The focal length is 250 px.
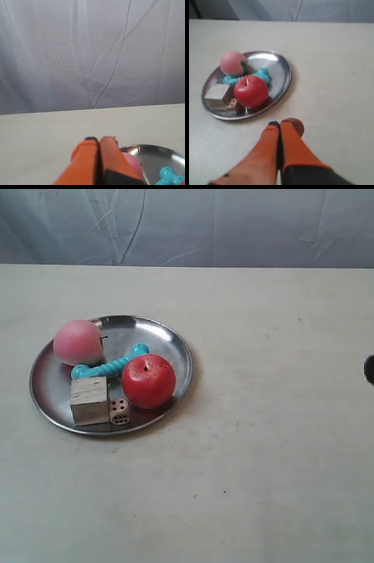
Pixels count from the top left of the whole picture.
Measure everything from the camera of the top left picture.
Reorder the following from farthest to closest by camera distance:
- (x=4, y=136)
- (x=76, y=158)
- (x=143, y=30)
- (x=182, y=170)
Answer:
1. (x=143, y=30)
2. (x=4, y=136)
3. (x=182, y=170)
4. (x=76, y=158)

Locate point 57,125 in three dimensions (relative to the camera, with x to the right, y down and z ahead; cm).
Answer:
(-9.9, 9.4, 72.4)

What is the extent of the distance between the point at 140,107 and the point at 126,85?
0.143 meters

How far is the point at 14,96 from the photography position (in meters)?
0.942

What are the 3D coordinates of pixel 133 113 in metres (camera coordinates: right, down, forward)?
(0.126, 0.066, 0.774)

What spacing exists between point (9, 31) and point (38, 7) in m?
0.122

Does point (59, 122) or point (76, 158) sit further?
point (59, 122)

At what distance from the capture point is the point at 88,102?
3.114ft

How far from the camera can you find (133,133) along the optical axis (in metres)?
0.689

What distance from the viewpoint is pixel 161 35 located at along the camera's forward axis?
832 millimetres

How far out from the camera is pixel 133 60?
0.874 m

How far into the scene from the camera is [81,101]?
0.944 metres

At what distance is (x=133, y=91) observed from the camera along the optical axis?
939mm

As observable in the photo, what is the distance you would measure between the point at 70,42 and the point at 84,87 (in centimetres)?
17.7

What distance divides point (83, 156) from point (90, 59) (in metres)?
0.780

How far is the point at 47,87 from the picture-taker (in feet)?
2.976

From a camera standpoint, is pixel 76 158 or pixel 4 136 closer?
pixel 76 158
